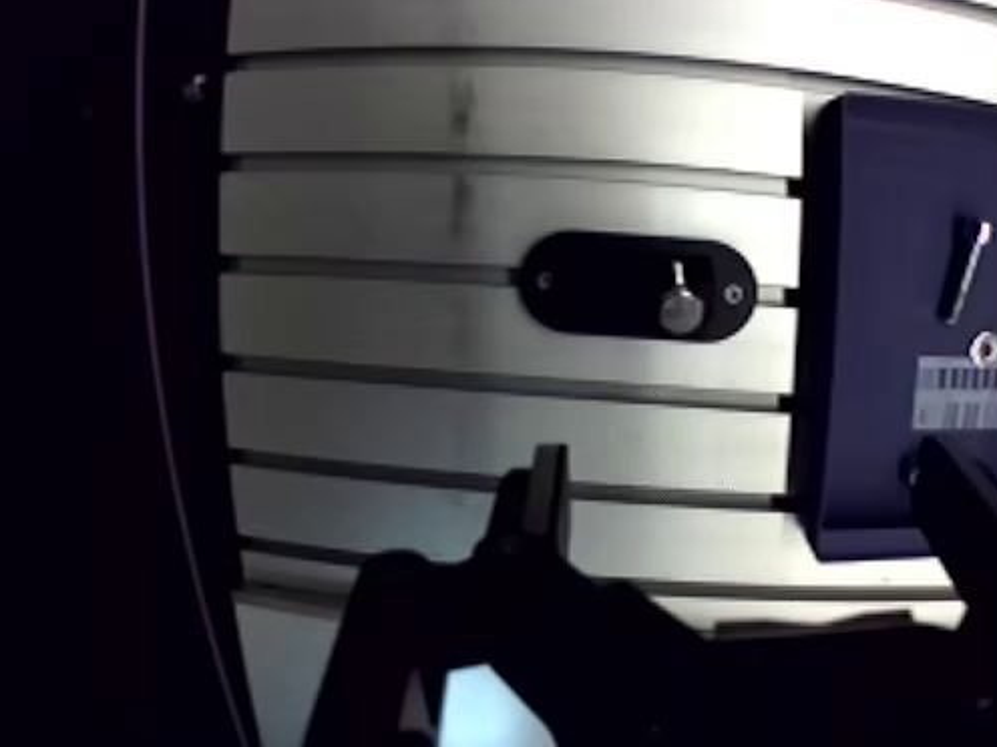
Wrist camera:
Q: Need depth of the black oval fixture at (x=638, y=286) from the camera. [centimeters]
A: 33.2 centimeters.
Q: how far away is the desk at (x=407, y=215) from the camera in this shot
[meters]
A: 0.336 meters.
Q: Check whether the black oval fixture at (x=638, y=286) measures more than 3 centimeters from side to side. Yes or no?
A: Yes.
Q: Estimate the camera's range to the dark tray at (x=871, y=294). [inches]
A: 13.2 inches.
